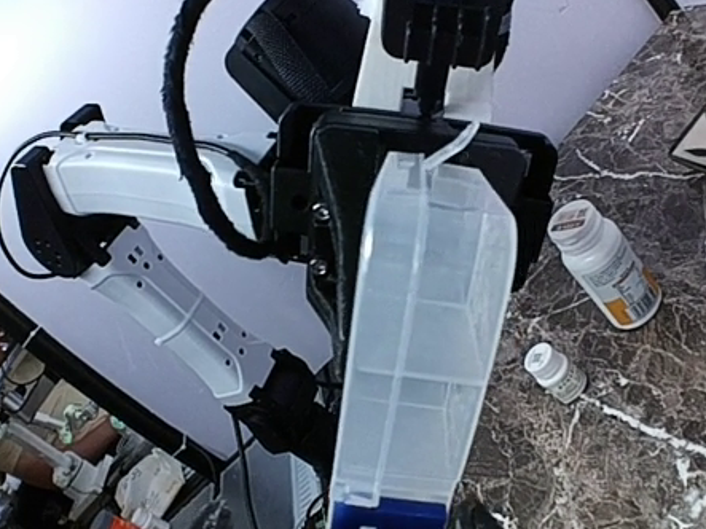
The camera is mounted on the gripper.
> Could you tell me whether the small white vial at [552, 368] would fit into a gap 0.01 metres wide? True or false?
False.
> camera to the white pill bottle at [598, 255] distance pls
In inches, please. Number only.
14
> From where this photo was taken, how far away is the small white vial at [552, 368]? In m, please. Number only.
0.38
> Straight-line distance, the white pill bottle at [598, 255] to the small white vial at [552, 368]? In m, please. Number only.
0.09
